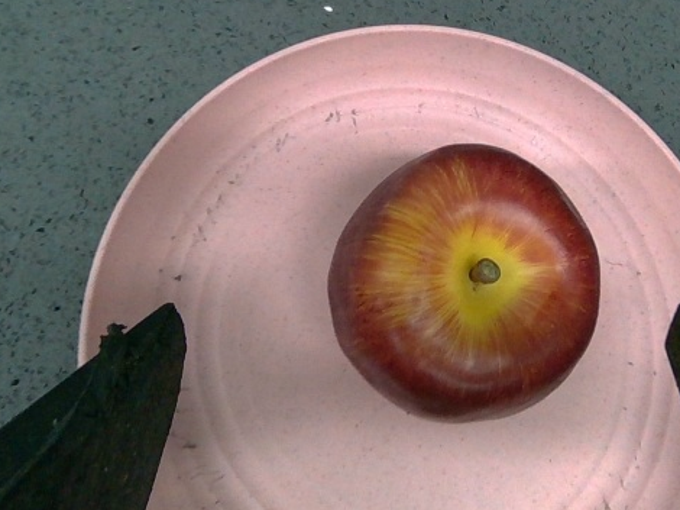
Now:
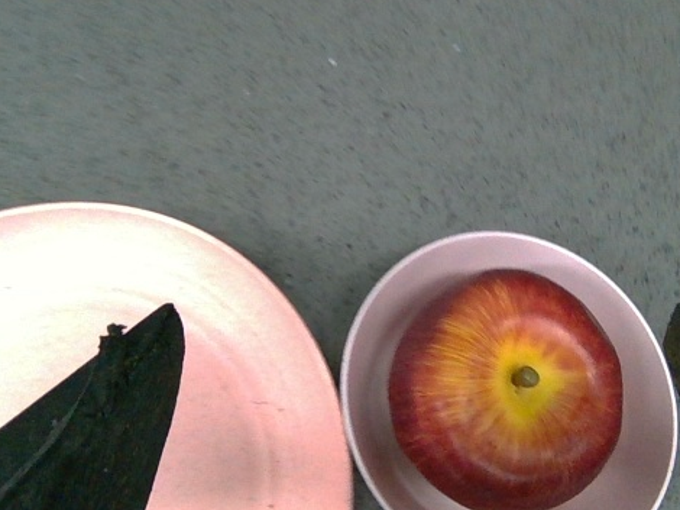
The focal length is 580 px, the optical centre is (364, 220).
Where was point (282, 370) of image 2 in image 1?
[656, 229]
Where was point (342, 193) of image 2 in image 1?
[675, 61]
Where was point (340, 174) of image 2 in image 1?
[672, 41]
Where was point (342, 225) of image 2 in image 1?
[677, 95]
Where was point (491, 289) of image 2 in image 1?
moved
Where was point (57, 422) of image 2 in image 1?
on the gripper
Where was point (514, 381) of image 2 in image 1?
moved
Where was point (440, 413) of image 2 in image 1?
moved
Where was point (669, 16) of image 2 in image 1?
out of view
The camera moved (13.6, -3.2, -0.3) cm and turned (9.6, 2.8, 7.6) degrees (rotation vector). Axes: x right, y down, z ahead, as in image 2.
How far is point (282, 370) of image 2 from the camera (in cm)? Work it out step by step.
In image 1: (656, 229)
Lens distortion: small
Without the rotation = (656, 229) rotated by (-9.6, -2.8, -7.6) degrees = (629, 289)
Parallax in x = 629 - 282 = 347 px
Pixels from centre = 629 - 364 = 265 px
Depth = (focal length × move right - pixels from centre × move ahead) / parallax = (580 × 13.6 - 265 × (-0.3)) / 347 = (7888 - (-79.5)) / 347 = 7967.5 / 347 = 23.0 cm
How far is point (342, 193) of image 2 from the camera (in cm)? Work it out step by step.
In image 1: (675, 61)
Lens distortion: small
Without the rotation = (675, 61) rotated by (-9.6, -2.8, -7.6) degrees = (613, 129)
Parallax in x = 613 - 342 = 271 px
Pixels from centre = 613 - 364 = 249 px
Depth = (focal length × move right - pixels from centre × move ahead) / parallax = (580 × 13.6 - 249 × (-0.3)) / 271 = (7888 - (-74.7)) / 271 = 7962.7 / 271 = 29.4 cm
